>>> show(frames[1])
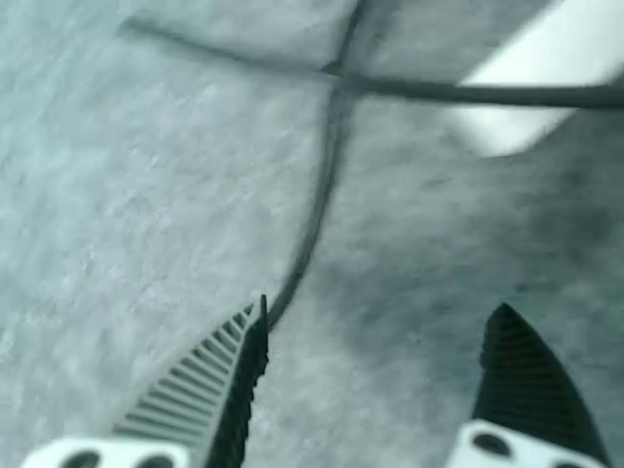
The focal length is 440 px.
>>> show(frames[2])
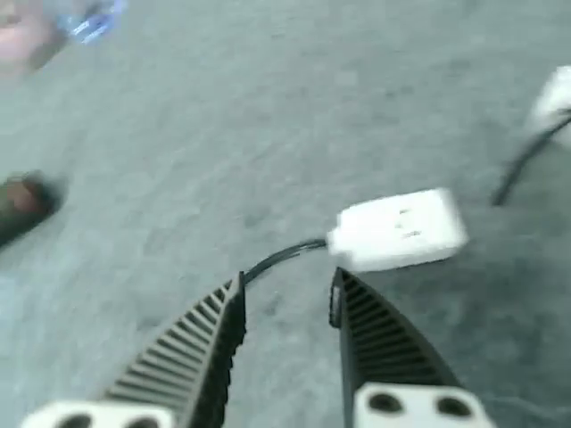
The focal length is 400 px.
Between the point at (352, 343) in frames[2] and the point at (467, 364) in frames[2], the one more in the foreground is the point at (352, 343) in frames[2].
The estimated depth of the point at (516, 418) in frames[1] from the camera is eight centimetres.
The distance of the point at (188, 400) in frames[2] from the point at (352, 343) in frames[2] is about four centimetres.
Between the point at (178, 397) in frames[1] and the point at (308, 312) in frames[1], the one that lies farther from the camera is the point at (308, 312) in frames[1].
